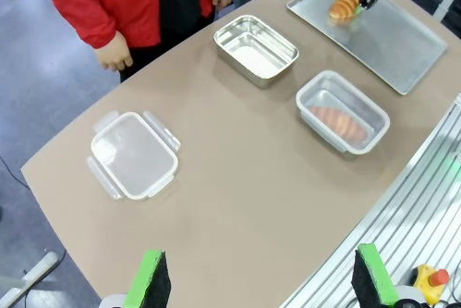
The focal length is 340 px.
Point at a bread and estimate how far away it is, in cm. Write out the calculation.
Pixel: (333, 118)
Edges: (320, 107), (361, 140)
Size in the image = sqrt((361 - 320)^2 + (140 - 107)^2) = 53 px
Physical size: about 11.8 cm
Depth = focal length * physical size / size in the image = 340 * 11.8 / 53 = 75.7 cm
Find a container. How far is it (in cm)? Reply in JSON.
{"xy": [248, 43], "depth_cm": 80.6}
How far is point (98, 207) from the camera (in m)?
0.623
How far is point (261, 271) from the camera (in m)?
0.602
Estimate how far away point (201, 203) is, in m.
0.643
